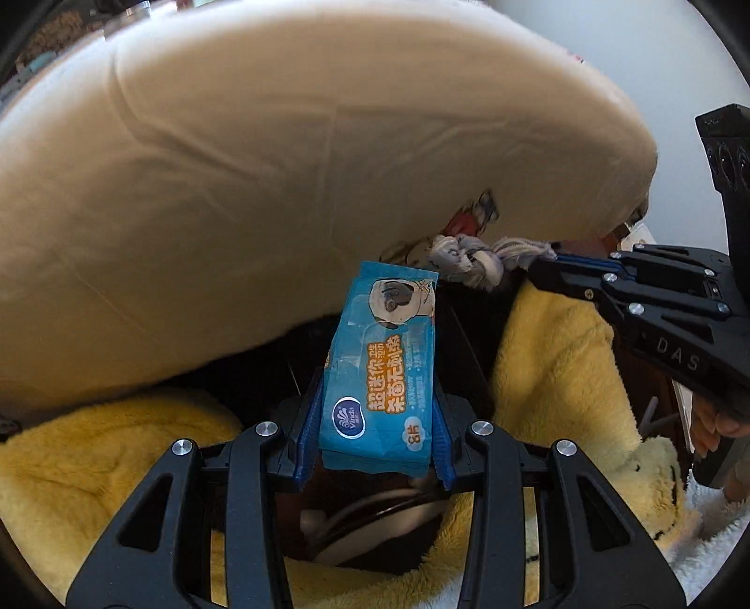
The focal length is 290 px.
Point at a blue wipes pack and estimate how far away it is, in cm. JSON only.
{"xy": [376, 424], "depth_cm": 9.3}
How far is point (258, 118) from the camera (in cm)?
9.0
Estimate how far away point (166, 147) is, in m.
0.08
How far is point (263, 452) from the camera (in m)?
0.07
